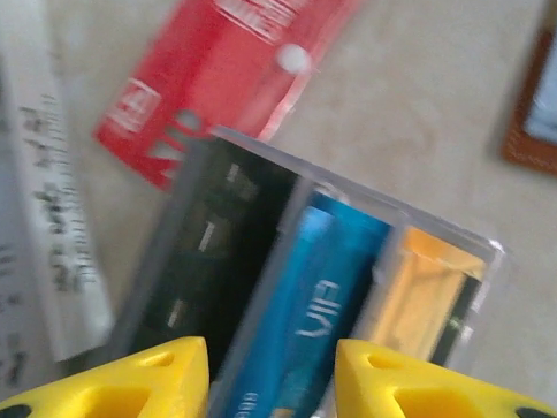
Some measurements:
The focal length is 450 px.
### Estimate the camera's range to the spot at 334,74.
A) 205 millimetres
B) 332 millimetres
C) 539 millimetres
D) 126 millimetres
A

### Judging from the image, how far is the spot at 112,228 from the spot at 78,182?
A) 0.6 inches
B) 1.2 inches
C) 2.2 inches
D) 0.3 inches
B

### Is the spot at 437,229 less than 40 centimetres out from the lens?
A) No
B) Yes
B

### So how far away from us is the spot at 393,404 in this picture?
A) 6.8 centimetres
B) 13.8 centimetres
A

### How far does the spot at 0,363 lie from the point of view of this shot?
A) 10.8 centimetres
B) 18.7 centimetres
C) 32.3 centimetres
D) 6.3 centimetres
B

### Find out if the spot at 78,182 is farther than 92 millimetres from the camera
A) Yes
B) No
A

